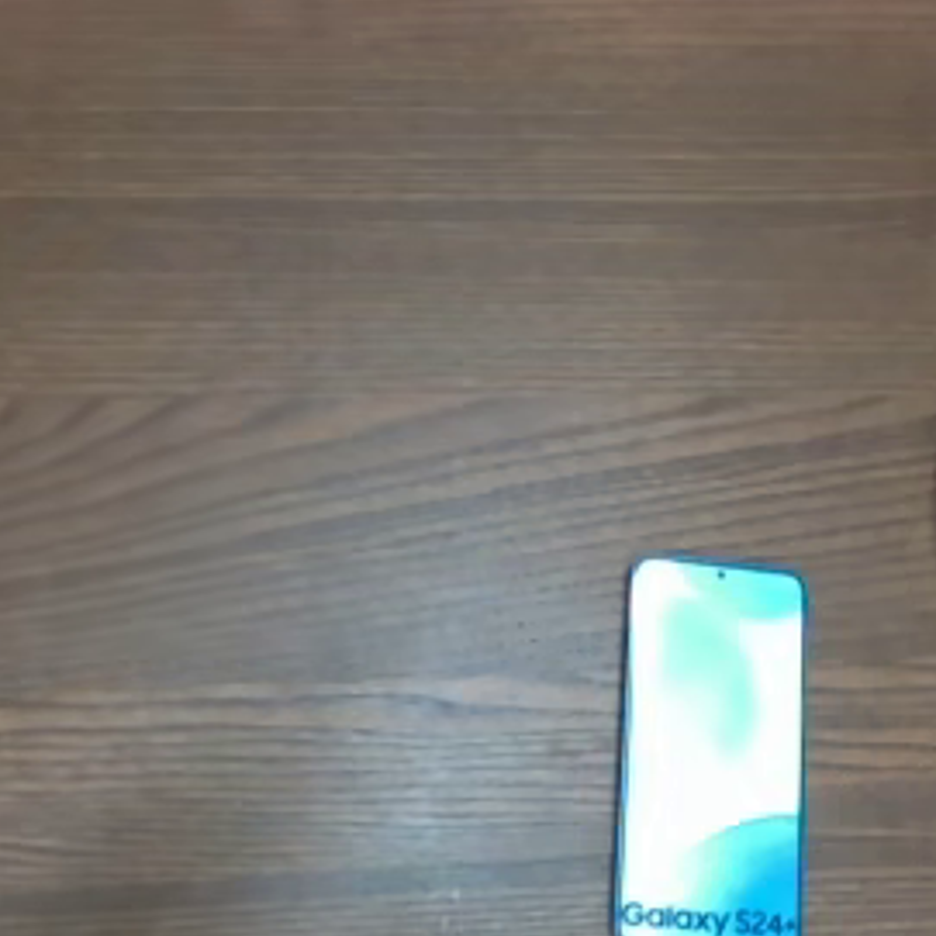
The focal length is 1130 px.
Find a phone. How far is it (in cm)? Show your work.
Pixel: (713, 789)
Edge pixels: (624, 753), (803, 762)
Apparent span = √((803 − 624)² + (762 − 753)²) = 179 px
Actual span ≈ 7.4 cm
Depth = focal length × actual span ÷ apparent span = 1130 × 7.4 ÷ 179 = 46.7 cm
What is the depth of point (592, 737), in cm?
45.4
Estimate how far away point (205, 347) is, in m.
0.464
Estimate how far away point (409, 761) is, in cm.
44.1
